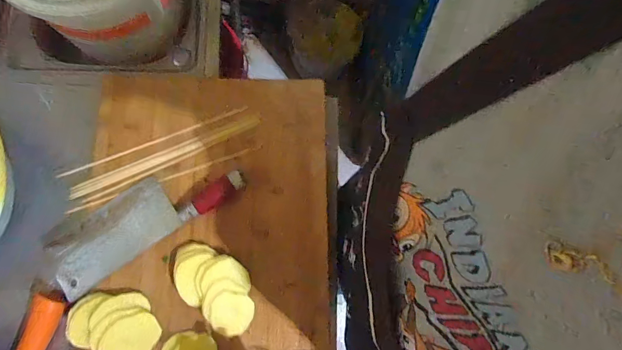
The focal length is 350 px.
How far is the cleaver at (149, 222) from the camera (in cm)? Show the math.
Endpoints: (48, 293), (235, 171)
Actual span ≈ 32.5 cm
Span in pixels = √((235 − 48)² + (293 − 171)²) = 223 px
Depth = focal length × actual span ÷ span in pixels = 350 × 32.5 ÷ 223 = 51.0 cm
